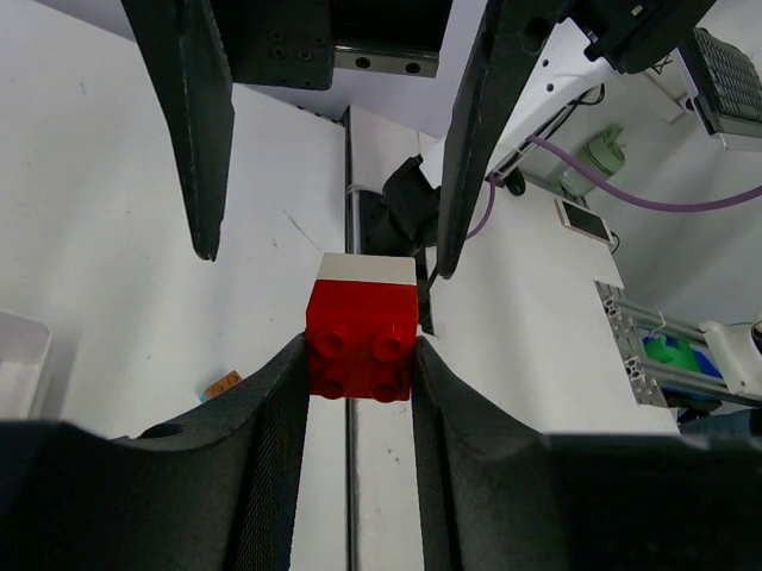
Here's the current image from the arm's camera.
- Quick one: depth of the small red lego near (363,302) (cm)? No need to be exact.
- 14 centimeters
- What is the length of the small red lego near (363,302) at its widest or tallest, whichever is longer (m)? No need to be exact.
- 0.05 meters
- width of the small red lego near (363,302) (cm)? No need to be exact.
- 3 centimeters
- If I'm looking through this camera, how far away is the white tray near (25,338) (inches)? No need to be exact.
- 13 inches
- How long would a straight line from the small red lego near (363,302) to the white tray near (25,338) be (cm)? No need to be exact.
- 33 centimeters
